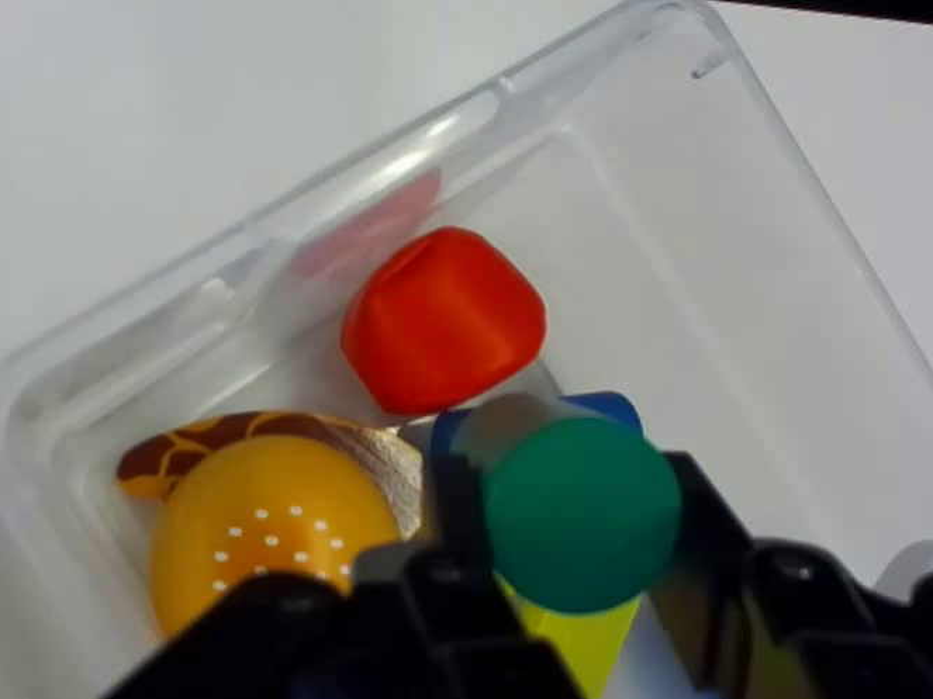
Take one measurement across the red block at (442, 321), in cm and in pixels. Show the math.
True size ≈ 5.7 cm
Edge pixels: (357, 376), (521, 272)
Size in the image = √((521 - 357)² + (376 - 272)²) = 194 px
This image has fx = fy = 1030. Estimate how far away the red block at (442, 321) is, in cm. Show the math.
Distance from the camera = focal length × true size / size in the image = 1030 × 5.7 / 194 = 30.3 cm
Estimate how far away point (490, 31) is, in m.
0.365
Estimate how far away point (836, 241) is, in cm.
26.0
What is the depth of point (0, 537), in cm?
28.5
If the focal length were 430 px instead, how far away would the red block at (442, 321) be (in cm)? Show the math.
Distance from the camera = focal length × true size / size in the image = 430 × 5.7 / 194 = 12.6 cm
